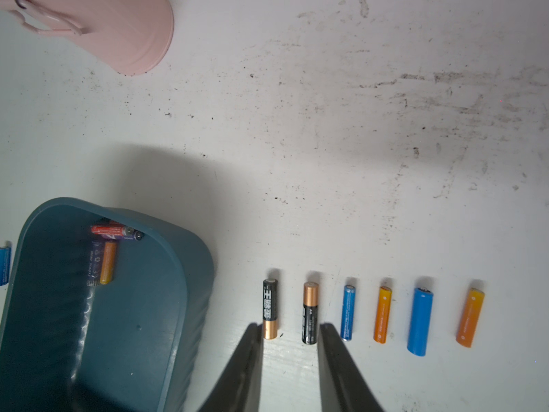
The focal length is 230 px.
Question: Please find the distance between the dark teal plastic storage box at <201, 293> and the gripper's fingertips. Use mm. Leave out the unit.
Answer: 124

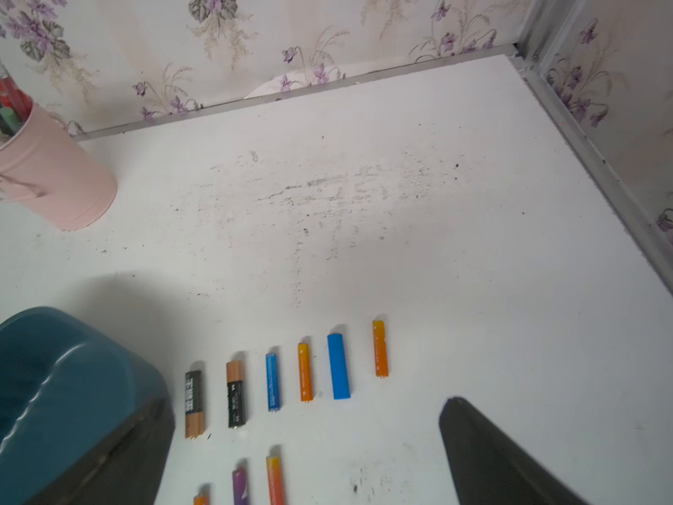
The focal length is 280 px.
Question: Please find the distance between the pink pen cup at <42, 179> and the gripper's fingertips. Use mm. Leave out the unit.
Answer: 362

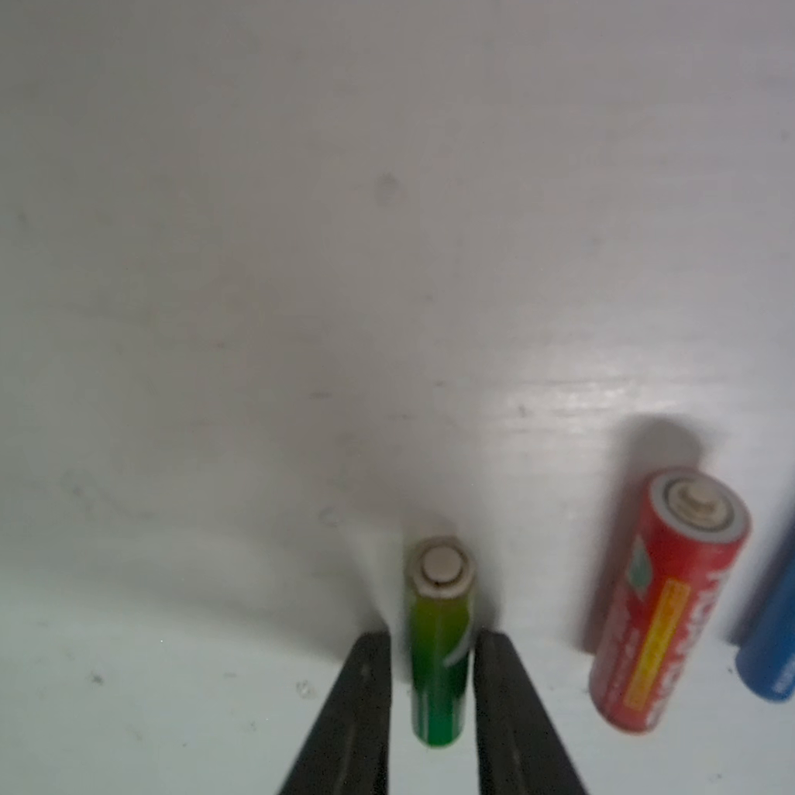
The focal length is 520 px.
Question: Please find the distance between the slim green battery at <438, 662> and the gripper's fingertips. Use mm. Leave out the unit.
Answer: 12

